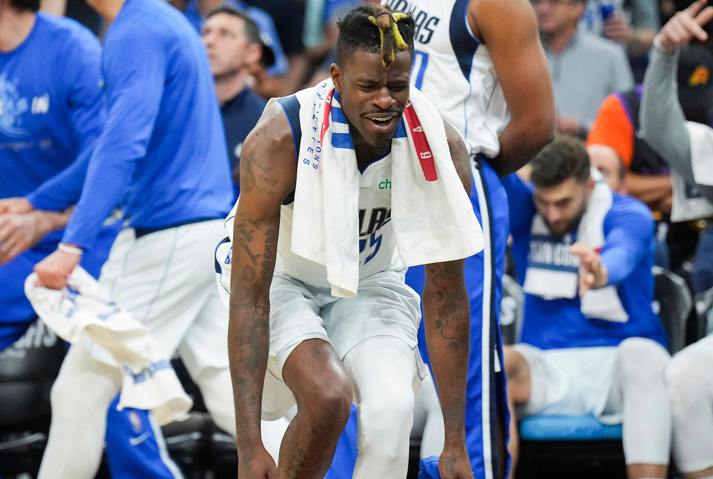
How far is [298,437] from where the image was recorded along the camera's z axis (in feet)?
23.6

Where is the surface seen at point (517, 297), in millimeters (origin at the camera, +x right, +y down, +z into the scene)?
(735, 264, 12192)

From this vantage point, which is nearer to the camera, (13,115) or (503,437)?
(503,437)

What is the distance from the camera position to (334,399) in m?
7.05

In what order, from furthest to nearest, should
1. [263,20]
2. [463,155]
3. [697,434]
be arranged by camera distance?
[263,20]
[697,434]
[463,155]

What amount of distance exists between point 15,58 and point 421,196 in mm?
3972

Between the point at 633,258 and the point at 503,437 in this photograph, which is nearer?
the point at 503,437

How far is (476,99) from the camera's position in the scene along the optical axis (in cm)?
876

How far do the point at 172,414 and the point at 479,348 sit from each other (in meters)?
1.85

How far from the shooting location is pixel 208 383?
1057 centimetres

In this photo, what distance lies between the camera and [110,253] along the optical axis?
35.4 feet

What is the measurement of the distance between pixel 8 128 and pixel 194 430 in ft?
5.10

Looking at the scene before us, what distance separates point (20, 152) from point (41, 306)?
4.34 ft

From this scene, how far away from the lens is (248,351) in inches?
286

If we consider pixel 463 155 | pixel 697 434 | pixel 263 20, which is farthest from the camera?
pixel 263 20

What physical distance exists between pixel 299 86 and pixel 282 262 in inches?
422

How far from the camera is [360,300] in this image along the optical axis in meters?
7.79

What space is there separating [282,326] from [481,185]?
1386 millimetres

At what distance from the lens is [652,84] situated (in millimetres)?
11392

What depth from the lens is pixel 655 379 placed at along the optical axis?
411 inches

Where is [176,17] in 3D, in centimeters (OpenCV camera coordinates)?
(-73, -89, 1076)

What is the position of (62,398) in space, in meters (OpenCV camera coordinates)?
(-1.11, 0.60, 10.06)
